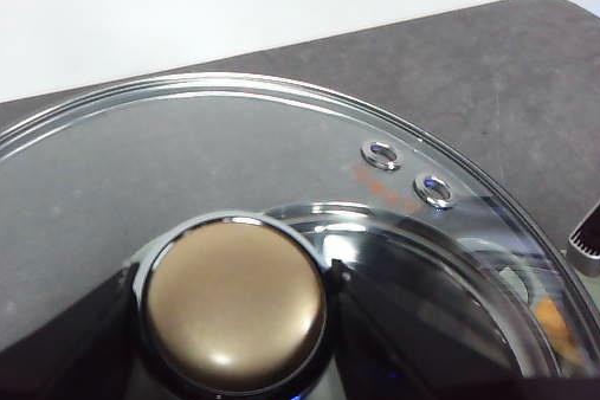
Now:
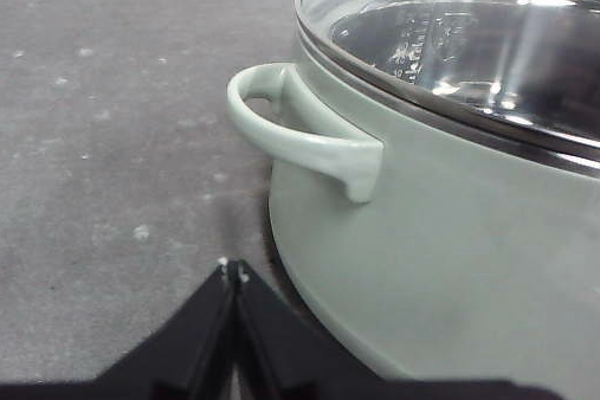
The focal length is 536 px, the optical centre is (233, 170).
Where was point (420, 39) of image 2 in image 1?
hidden
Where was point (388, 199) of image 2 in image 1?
out of view
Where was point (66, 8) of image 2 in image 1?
out of view
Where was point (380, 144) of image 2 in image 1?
out of view
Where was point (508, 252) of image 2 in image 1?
out of view
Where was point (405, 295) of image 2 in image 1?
out of view
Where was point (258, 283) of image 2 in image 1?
on the gripper
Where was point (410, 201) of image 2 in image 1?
out of view
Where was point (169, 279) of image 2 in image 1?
out of view
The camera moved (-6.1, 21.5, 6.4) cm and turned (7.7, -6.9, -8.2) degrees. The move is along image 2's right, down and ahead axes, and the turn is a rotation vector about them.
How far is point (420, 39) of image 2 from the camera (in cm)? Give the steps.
Match in image 1: hidden, so can't triangulate
Estimated depth ≈ 32.7 cm
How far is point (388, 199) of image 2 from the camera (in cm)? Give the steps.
Match in image 1: out of view, so can't triangulate
Estimated depth ≈ 18.3 cm
